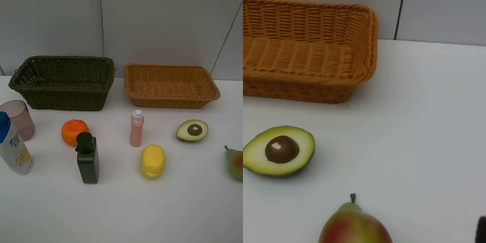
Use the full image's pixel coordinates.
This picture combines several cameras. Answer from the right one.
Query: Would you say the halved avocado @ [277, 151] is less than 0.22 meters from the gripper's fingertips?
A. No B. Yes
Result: A
